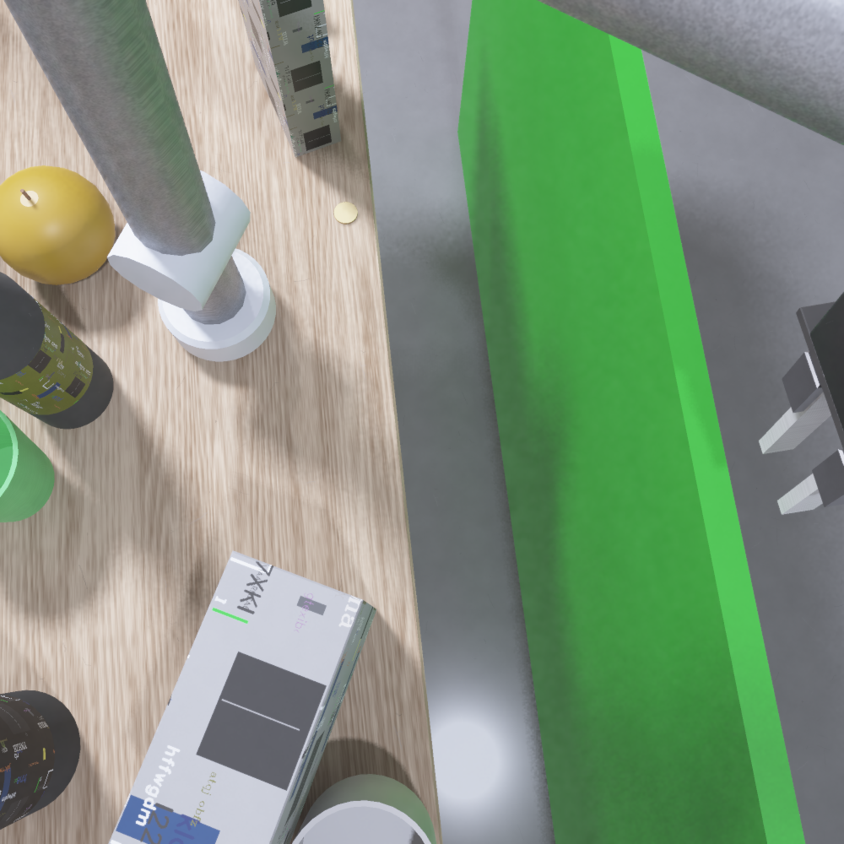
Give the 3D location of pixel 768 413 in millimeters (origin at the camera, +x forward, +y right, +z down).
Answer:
(1267, 544, -13)

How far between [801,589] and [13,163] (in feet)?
3.758

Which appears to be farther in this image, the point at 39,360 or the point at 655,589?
the point at 655,589

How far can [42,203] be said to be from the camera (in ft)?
1.751

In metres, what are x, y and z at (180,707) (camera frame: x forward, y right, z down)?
(0.345, -0.103, 0.122)

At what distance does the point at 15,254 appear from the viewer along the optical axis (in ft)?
1.777

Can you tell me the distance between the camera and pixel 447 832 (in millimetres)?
1109

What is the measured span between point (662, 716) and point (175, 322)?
443 mm

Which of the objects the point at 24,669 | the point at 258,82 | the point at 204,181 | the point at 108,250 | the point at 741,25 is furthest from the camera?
the point at 258,82

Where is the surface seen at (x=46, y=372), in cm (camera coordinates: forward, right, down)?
(48.6, -22.6, -3.0)

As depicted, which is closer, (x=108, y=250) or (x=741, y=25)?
(x=741, y=25)

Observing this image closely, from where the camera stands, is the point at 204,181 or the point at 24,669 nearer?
the point at 204,181

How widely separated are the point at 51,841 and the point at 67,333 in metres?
0.320

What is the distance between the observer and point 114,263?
1.545ft

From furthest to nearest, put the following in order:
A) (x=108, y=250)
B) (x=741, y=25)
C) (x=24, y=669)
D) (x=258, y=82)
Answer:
1. (x=258, y=82)
2. (x=108, y=250)
3. (x=24, y=669)
4. (x=741, y=25)

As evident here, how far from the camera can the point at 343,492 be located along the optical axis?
0.566 m

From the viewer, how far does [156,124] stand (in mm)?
340

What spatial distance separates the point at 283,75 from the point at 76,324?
0.765 feet

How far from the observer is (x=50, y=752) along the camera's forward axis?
0.478 meters

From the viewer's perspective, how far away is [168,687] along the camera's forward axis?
53.2 cm

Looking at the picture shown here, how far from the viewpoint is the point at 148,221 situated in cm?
41.1

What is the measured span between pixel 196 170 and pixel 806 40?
0.308m

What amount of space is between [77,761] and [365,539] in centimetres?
23.1
